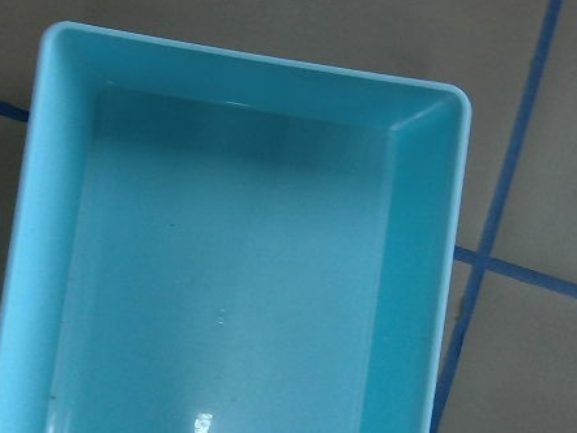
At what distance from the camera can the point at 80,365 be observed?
42.5cm

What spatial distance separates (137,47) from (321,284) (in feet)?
0.695

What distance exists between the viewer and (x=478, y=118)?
0.468 meters

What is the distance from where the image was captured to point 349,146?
45.2 centimetres

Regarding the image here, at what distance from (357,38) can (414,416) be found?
27.0 centimetres

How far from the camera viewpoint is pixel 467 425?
0.462 metres

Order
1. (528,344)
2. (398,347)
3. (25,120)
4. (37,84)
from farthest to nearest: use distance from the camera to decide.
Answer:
1. (528,344)
2. (25,120)
3. (398,347)
4. (37,84)

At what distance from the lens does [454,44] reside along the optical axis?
0.466 m

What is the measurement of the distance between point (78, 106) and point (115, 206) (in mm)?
77

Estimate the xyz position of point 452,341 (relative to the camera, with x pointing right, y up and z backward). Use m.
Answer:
(0.122, -0.093, -0.462)

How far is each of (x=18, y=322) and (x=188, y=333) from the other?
0.129 metres

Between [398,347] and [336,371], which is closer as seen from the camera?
[398,347]

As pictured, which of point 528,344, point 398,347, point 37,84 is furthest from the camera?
point 528,344

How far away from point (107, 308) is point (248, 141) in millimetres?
159

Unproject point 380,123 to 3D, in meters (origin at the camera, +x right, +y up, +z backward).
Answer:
(0.066, 0.067, -0.439)

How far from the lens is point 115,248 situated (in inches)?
16.93

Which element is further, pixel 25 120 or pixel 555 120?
pixel 555 120

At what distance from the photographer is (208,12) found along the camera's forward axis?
44.4 cm

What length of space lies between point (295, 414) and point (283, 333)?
0.060 meters

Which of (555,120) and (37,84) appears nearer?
(37,84)

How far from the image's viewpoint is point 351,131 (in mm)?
452

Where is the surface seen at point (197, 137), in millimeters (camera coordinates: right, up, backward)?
(-67, 58, -439)

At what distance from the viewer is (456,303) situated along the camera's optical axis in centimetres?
46.2
